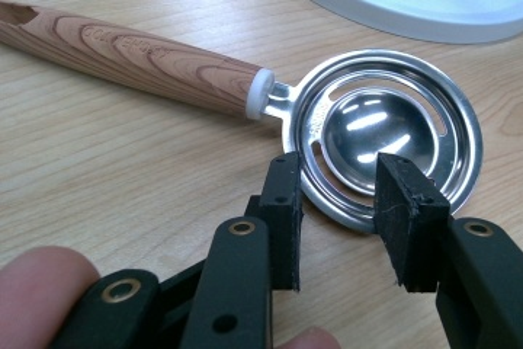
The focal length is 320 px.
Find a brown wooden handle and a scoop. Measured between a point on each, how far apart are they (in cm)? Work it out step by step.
Brown wooden handle: at (146, 61), depth ≈ 11.3 cm
Scoop: at (375, 102), depth ≈ 11.3 cm
Gap across the image ≈ 8.4 cm
Depth gap = 11.3 - 11.3 = 0.0 cm
Straight-line distance = √(gap across the image² + depth gap²) = √(8.4² + 0.0²) = 8.4 cm
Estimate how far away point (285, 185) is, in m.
0.07
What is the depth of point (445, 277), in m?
0.07
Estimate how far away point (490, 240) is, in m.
0.06
